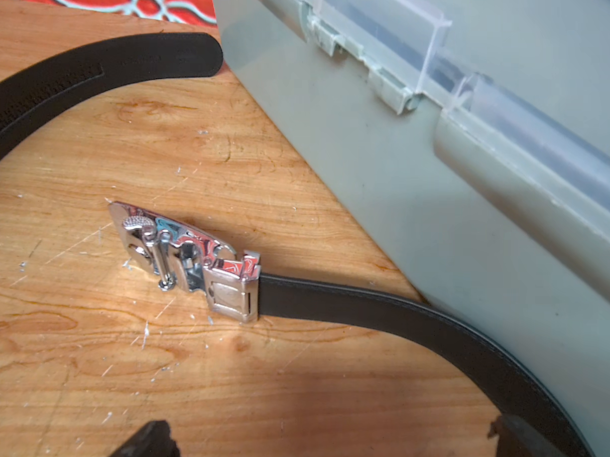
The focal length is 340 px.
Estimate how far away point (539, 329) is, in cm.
13.2
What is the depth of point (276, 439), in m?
0.15
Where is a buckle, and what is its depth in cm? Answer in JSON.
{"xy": [169, 248], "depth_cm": 16.0}
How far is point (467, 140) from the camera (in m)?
0.12
